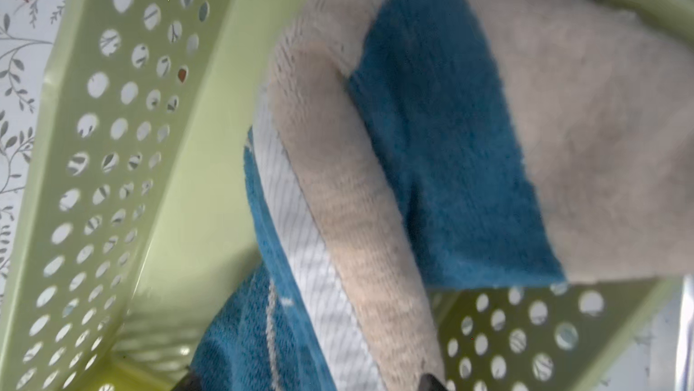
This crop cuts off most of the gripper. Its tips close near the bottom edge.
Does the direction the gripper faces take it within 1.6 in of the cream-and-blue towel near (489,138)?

no

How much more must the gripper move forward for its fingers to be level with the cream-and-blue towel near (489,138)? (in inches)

~1.3 in

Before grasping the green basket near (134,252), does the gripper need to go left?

yes

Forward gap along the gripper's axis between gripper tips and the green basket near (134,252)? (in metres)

~0.095 m

